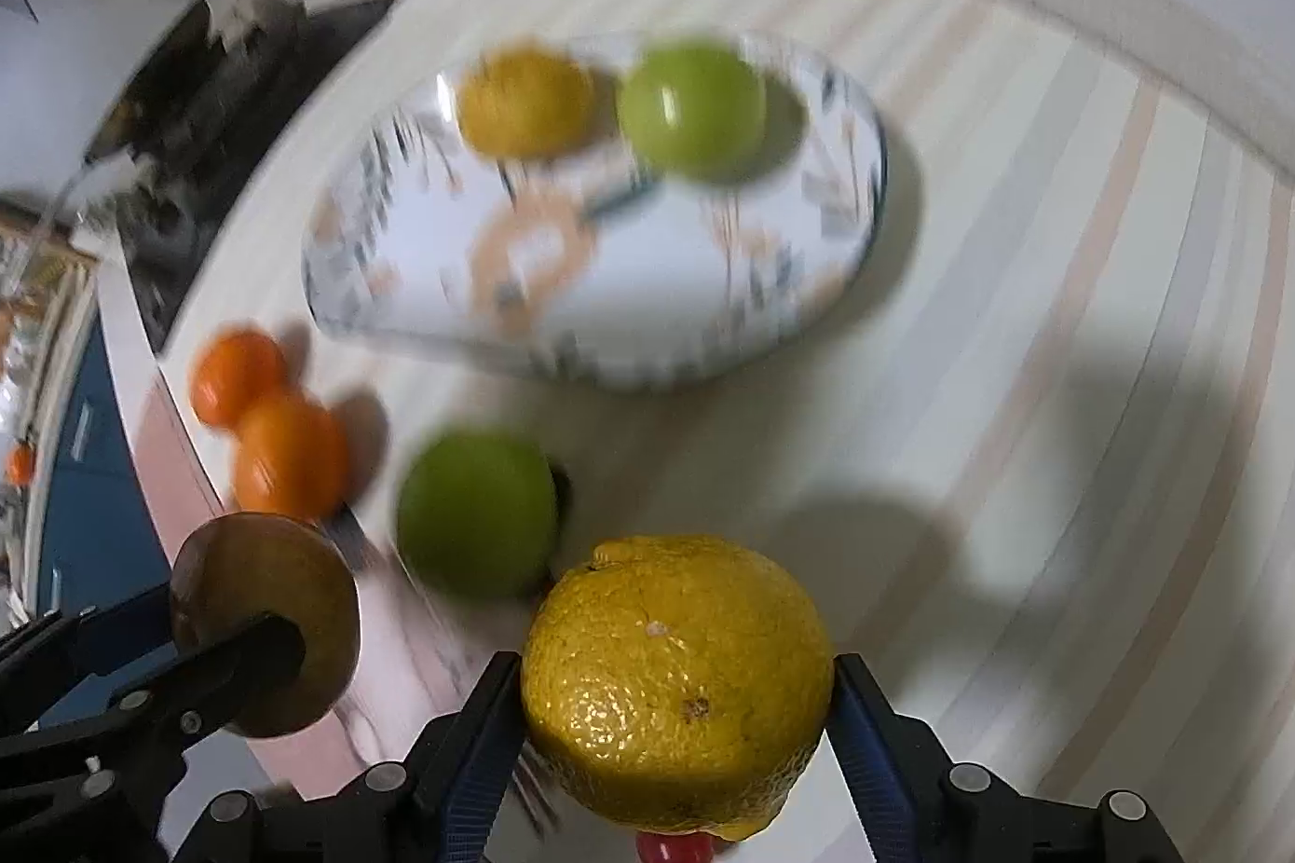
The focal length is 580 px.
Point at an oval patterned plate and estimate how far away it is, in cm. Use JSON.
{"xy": [609, 270], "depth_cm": 20.2}
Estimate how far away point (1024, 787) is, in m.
0.148
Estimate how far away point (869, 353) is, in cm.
17.9
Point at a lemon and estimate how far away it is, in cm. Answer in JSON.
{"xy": [676, 662], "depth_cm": 8.7}
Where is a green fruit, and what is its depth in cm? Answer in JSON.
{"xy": [474, 518], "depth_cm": 16.2}
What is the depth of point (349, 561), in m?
0.236
